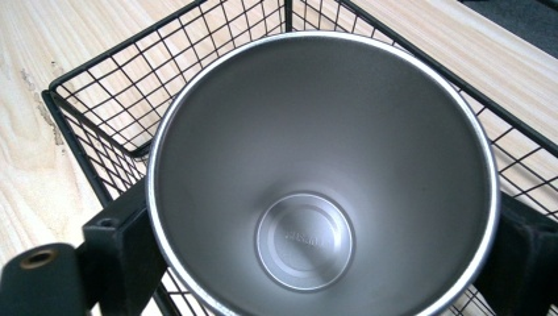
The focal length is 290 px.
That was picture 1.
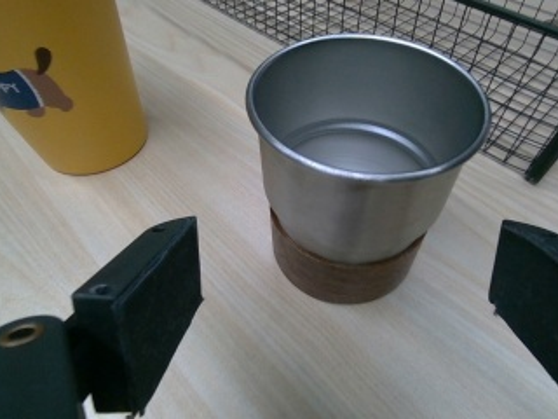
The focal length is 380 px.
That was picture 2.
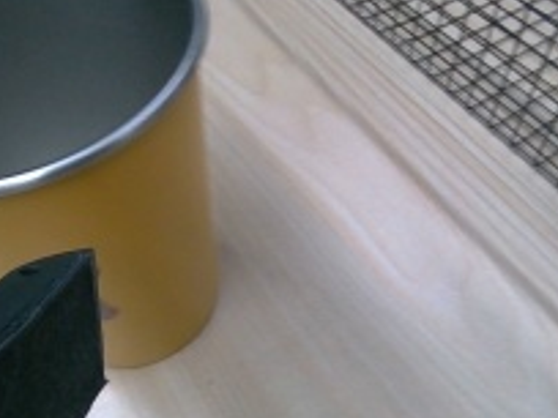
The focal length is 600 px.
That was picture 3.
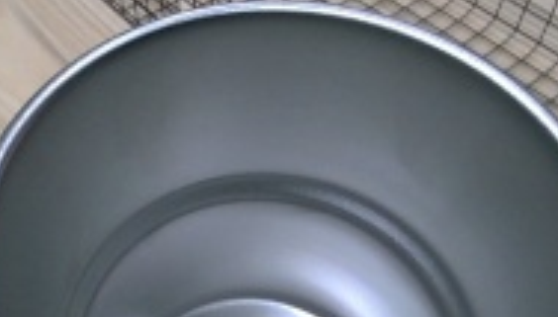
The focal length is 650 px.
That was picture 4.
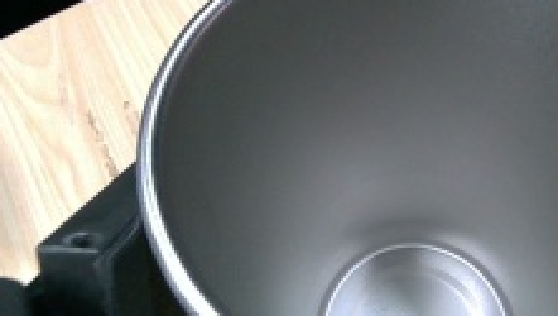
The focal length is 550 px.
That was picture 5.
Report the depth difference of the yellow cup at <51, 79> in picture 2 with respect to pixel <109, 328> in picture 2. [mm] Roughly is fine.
104 millimetres, approximately.
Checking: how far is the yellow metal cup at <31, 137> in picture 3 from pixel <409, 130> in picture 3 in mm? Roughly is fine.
152 millimetres or so.
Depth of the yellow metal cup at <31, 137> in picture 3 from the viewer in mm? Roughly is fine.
It's roughly 187 millimetres from the lens.
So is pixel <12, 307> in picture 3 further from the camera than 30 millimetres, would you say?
Yes
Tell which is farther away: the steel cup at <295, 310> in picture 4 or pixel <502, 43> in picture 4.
I'd go with pixel <502, 43> in picture 4.
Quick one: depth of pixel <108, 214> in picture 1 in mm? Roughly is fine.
64 millimetres or so.
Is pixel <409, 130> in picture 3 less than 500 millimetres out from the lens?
Yes
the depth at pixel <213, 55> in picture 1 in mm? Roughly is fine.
238 millimetres.
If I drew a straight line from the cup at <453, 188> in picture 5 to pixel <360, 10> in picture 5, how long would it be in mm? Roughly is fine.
Somewhere around 49 millimetres.
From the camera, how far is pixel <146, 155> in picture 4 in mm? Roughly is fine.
The depth is 96 millimetres.
